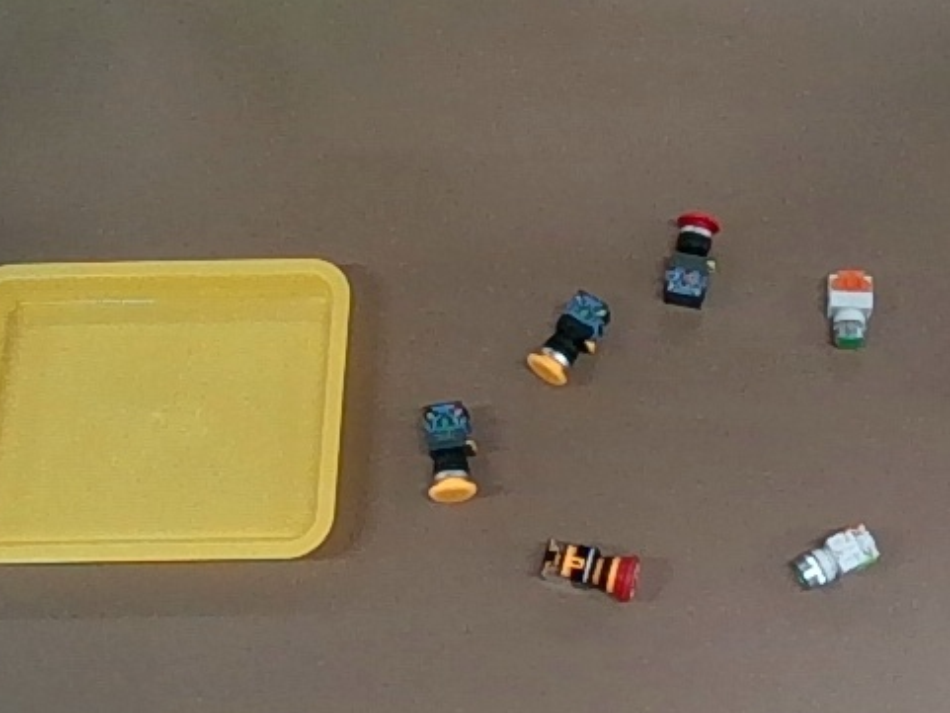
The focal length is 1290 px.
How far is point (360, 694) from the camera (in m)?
1.029
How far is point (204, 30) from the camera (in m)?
1.226
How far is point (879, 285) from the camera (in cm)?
114.0
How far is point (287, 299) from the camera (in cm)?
113.6
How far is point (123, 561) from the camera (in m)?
1.056
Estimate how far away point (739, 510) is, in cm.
107.7
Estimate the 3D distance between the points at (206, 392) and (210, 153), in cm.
23.7
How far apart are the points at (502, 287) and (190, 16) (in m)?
0.419
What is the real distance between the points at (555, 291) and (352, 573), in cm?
29.8
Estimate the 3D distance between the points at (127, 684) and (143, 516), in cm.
13.8
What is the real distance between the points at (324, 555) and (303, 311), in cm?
22.2
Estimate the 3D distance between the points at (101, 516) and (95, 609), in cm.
7.7
